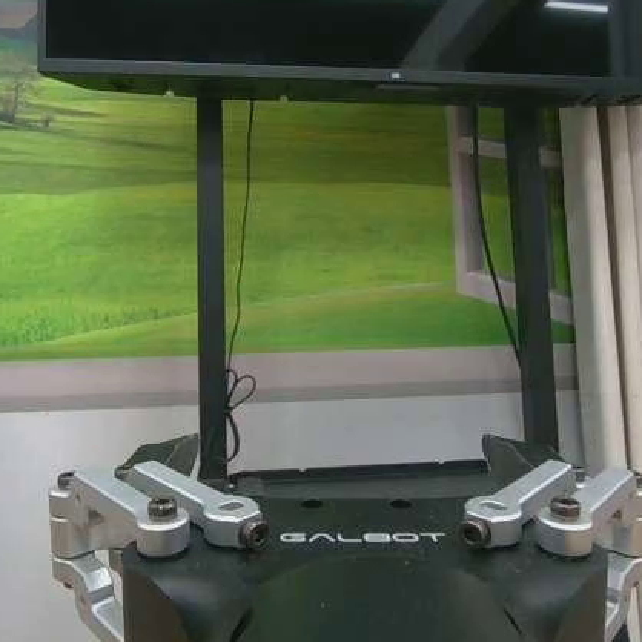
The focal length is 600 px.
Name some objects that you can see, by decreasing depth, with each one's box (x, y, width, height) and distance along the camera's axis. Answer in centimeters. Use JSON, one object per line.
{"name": "black power cable", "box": [224, 100, 34, 362], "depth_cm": 102.0}
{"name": "black metal TV stand", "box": [197, 98, 362, 383], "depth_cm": 97.4}

